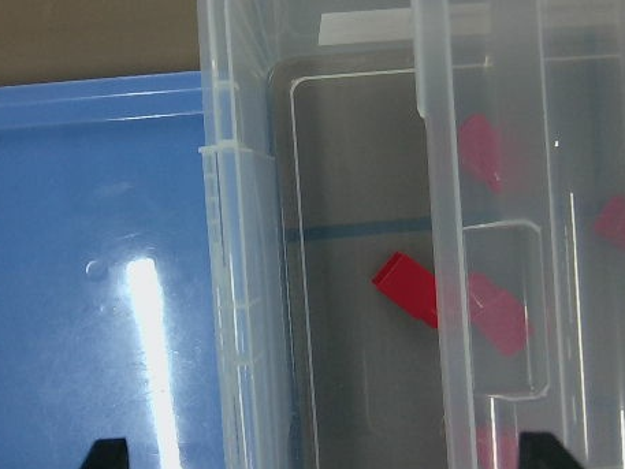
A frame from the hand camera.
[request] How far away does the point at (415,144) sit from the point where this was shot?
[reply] The camera is 471 millimetres from the point at (415,144).
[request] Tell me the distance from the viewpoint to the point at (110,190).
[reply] It's about 468 millimetres away.
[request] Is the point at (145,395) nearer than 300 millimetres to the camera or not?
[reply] Nope
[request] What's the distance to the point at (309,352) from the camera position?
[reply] Roughly 477 millimetres from the viewpoint.
